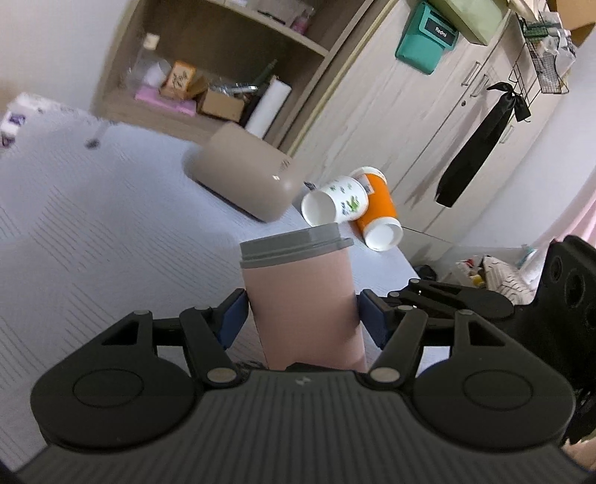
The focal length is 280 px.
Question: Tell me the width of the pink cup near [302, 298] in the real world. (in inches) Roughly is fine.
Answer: 2 in.

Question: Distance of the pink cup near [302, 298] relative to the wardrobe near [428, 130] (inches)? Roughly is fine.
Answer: 32 in.

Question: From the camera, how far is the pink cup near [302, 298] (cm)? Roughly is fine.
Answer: 13 cm.

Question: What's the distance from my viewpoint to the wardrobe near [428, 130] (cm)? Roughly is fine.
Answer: 75 cm.

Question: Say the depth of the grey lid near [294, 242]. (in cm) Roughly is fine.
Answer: 13 cm.

